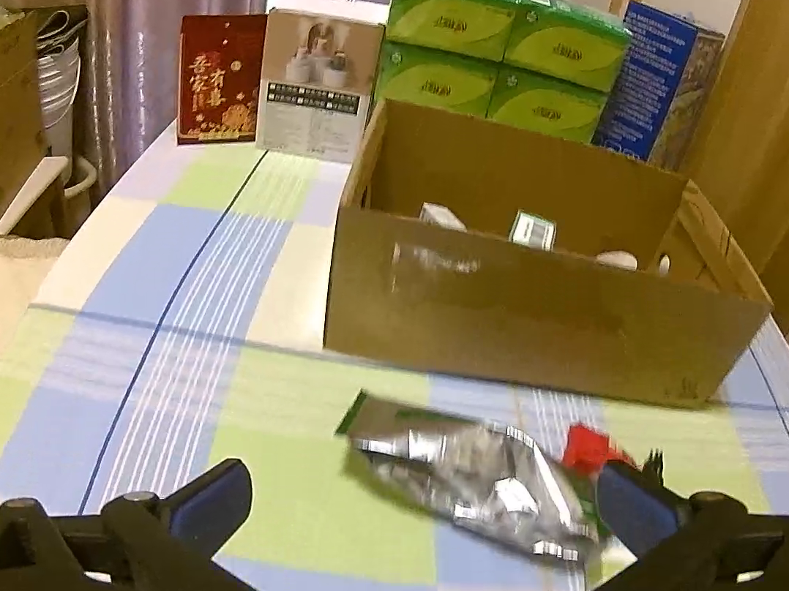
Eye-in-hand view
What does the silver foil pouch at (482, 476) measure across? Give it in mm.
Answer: Looks like 68 mm.
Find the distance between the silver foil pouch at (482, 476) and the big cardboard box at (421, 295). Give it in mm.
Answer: Somewhere around 131 mm.
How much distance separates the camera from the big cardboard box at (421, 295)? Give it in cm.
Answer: Looks like 37.7 cm.
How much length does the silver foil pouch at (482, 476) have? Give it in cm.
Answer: It comes to about 15.8 cm.
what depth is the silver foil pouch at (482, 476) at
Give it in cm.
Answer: It's roughly 32.5 cm from the lens.
